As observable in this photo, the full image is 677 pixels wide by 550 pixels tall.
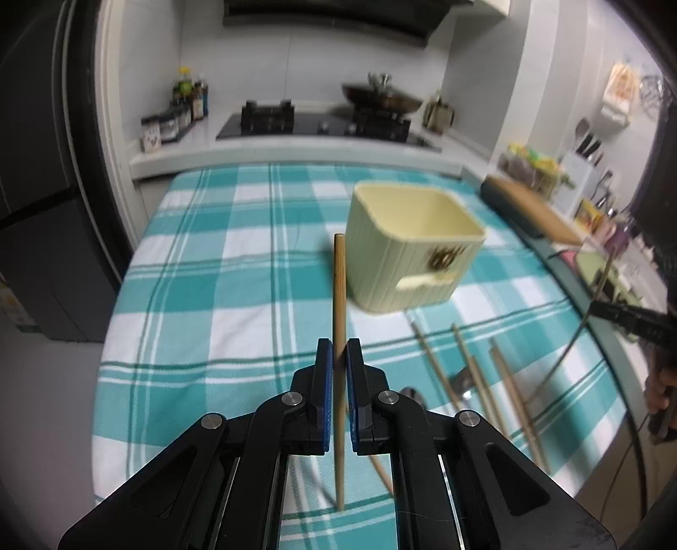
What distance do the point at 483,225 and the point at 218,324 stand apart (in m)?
0.62

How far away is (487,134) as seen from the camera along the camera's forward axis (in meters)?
0.83

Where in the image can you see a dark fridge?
[38, 191]

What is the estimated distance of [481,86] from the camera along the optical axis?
766 millimetres

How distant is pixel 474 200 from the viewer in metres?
0.68

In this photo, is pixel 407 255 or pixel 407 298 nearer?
pixel 407 255

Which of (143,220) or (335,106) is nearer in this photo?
(143,220)

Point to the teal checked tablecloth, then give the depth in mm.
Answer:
[220, 271], 356 mm

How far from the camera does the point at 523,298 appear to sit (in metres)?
0.41

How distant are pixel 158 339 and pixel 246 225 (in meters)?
0.25

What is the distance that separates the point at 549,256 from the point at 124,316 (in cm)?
83.3

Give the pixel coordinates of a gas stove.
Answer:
(322, 121)

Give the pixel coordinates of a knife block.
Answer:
(586, 157)

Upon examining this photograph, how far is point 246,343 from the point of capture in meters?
0.28

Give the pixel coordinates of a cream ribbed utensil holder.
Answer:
(413, 250)

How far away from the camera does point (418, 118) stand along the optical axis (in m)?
1.14

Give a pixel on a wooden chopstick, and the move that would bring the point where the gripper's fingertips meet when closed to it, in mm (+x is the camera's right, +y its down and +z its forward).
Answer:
[339,288], offset (2, -30, 15)

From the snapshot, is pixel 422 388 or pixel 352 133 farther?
pixel 352 133

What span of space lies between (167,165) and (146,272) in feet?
1.27

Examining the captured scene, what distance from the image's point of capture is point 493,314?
1.209 ft

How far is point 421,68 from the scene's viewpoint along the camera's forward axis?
927 mm

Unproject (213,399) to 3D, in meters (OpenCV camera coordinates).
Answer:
(-0.128, 0.125, 0.230)

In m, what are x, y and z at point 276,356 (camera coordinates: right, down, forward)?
(-0.067, 0.086, 0.280)
